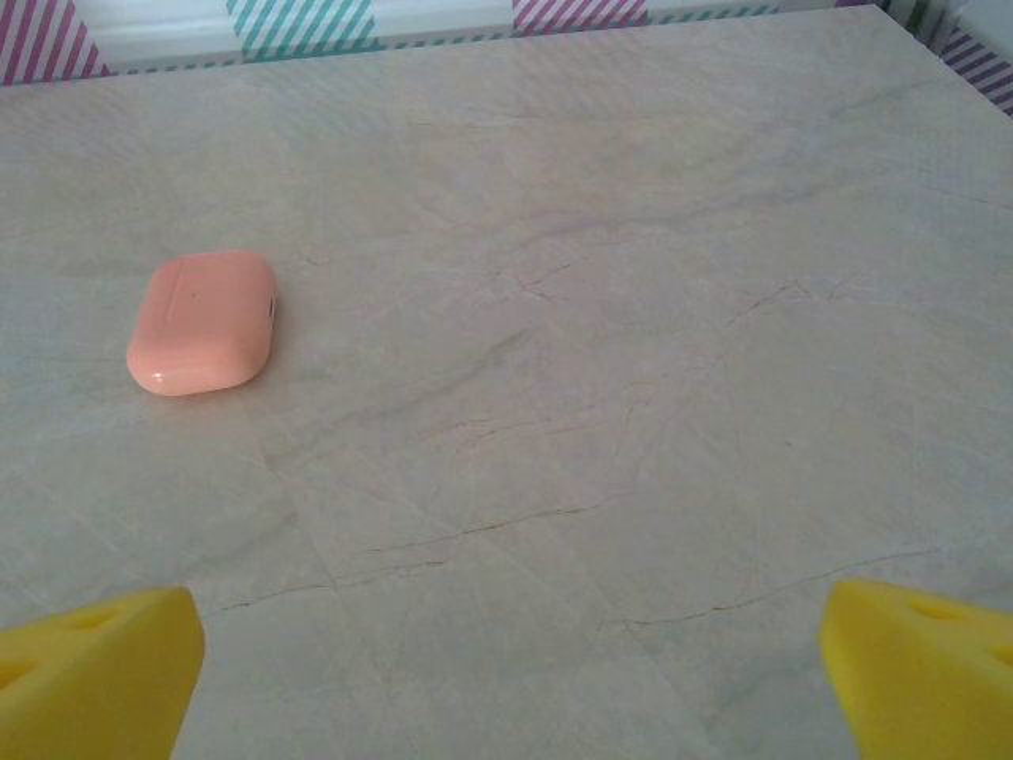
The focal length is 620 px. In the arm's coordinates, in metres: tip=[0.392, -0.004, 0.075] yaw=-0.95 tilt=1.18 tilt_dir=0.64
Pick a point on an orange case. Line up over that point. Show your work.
Orange case: pixel (203, 320)
Where the gripper would land: (520, 722)
Offset right in the picture ≈ -0.102 m
Offset up in the picture ≈ 0.116 m
Picture right, in the arm's axes = (cos(yaw), sin(yaw)) = (cos(-0.95), sin(-0.95)) = (0.582, -0.813)
Picture up, in the arm's axes = (-sin(yaw), cos(yaw)) = (0.813, 0.582)
Move = offset right · picture right + offset up · picture up = -0.102 · (0.582, -0.813) + 0.116 · (0.813, 0.582) = (0.035, 0.150) m
New position = tip + move = (0.392, -0.004) + (0.035, 0.150) = (0.427, 0.146) m
Length of the move = √(0.035² + 0.150²) = 0.154 m
Lined up already (within 0.02 m)? 0.154 ≥ 0.02, so no
